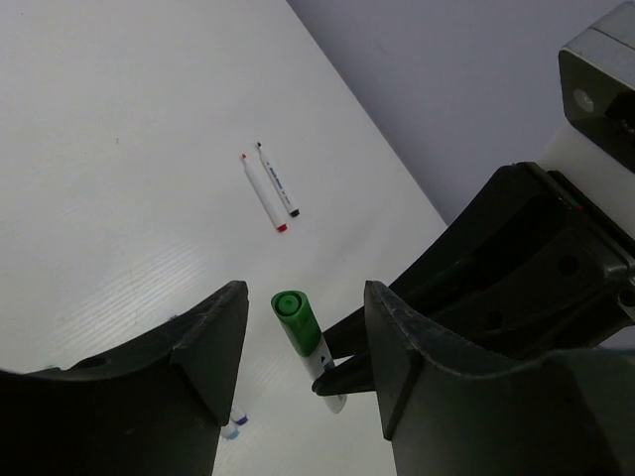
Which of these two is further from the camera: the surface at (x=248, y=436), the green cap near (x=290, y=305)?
The surface at (x=248, y=436)

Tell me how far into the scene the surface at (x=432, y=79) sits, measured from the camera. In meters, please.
0.681 m

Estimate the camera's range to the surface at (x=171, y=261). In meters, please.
0.387 m

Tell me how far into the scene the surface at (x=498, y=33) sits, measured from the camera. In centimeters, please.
59.9 cm

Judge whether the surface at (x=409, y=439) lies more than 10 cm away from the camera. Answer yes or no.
No

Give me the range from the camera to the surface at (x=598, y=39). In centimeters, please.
12.0 cm

